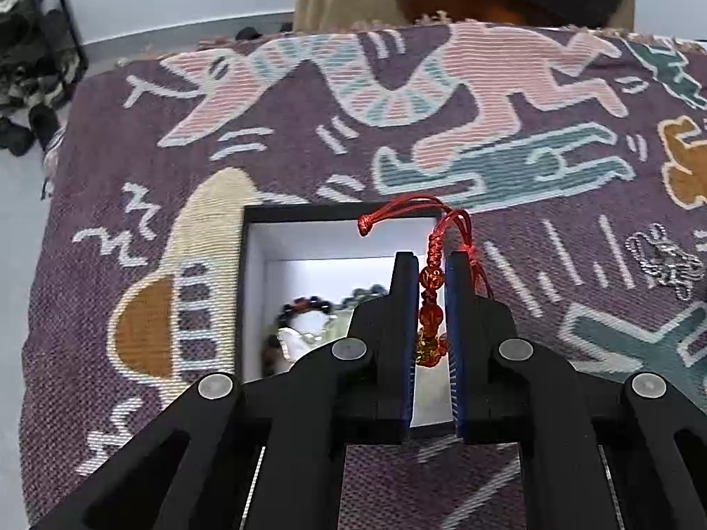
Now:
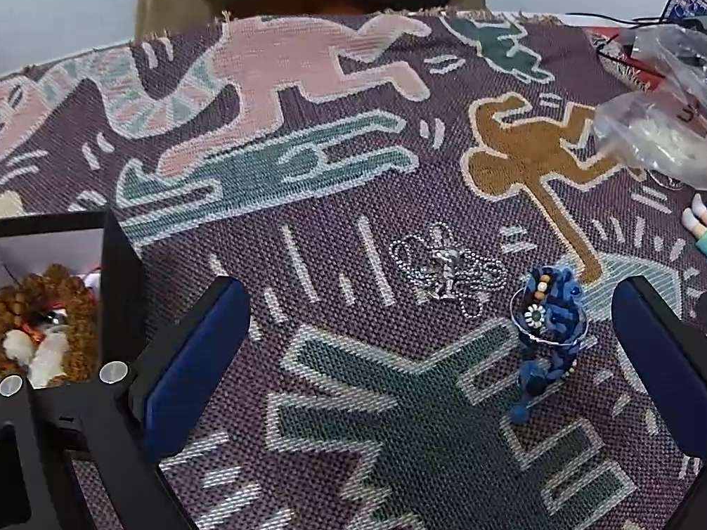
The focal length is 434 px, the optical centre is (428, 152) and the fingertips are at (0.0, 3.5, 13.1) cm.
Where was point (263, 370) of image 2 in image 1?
[547, 342]
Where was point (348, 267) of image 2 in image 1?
[599, 257]
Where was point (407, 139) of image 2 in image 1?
[621, 151]
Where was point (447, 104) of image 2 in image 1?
[642, 122]
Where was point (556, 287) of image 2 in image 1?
out of view
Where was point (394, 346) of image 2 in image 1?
[637, 321]
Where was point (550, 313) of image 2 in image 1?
out of view
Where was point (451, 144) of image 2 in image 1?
[653, 158]
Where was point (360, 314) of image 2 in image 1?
[612, 295]
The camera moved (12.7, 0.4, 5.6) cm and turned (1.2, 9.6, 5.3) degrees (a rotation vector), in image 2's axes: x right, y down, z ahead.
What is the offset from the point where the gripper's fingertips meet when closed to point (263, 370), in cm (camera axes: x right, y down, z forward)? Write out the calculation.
Same point in image 1: (547, 342)
Lens distortion: too large to triangulate
Depth by eye ~ 19.2 cm
Right of the camera ~ -8.5 cm
Down from the camera ~ 11.2 cm
From the fingertips = (right, down, depth) - fingertips = (-8.5, 11.2, 19.2) - (0.0, 3.5, 13.1) = (-8.5, 7.7, 6.1) cm
Between the fingers? no
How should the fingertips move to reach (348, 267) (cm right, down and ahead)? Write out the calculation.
Same point in image 1: (599, 257)
Lens distortion: too large to triangulate
Depth by eye ~ 24.8 cm
Right of the camera ~ -4.7 cm
Down from the camera ~ 6.8 cm
From the fingertips = (right, down, depth) - fingertips = (-4.7, 6.8, 24.8) - (0.0, 3.5, 13.1) = (-4.7, 3.3, 11.7) cm
Between the fingers? no
